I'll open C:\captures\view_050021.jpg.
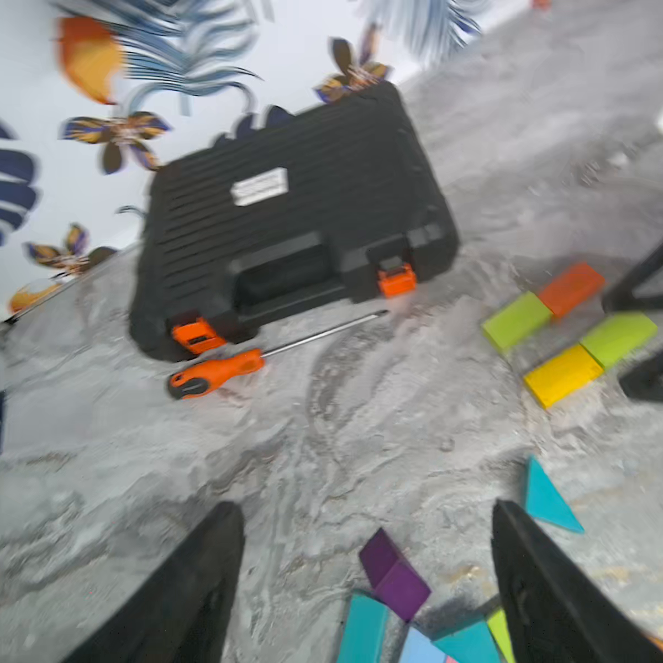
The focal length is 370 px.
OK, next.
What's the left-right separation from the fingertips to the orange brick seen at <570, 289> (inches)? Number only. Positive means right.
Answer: 8.0
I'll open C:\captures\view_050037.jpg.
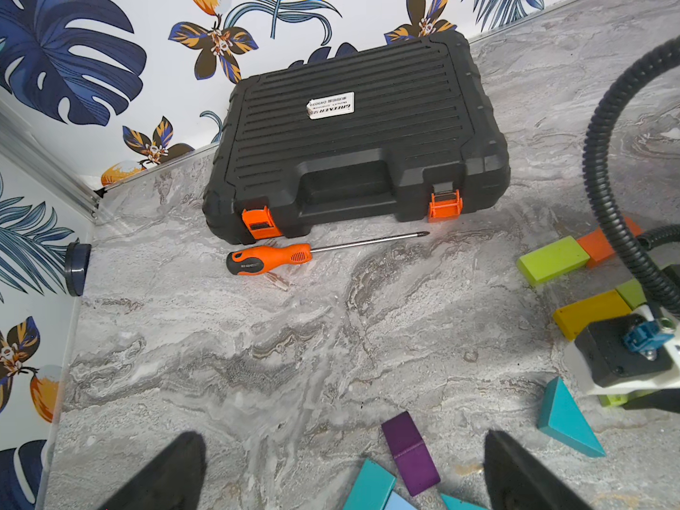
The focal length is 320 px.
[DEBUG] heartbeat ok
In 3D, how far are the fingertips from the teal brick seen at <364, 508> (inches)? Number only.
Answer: 8.7
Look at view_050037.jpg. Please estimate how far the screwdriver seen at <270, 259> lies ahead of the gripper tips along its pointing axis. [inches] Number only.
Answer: 11.9
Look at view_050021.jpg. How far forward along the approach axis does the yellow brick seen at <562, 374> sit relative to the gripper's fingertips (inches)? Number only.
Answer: 8.3
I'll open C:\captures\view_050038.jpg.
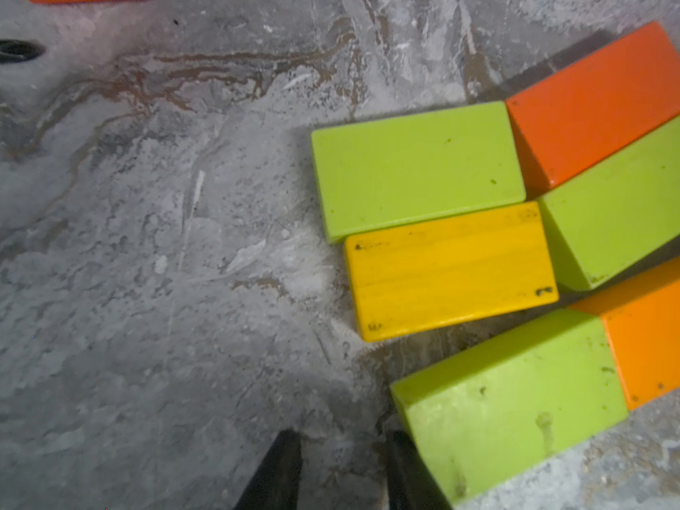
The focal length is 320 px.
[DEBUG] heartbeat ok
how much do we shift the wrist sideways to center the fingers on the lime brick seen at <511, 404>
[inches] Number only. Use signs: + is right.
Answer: 1.7
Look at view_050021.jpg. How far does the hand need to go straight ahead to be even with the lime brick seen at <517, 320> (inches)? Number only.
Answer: 10.4
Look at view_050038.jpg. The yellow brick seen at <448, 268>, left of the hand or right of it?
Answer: right
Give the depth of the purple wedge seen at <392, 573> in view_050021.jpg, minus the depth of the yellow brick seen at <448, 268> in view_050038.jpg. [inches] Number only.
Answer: 7.7
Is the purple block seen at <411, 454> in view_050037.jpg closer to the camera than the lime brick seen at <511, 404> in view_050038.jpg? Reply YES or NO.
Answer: NO
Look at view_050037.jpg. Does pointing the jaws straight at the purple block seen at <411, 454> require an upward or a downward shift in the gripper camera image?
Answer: down
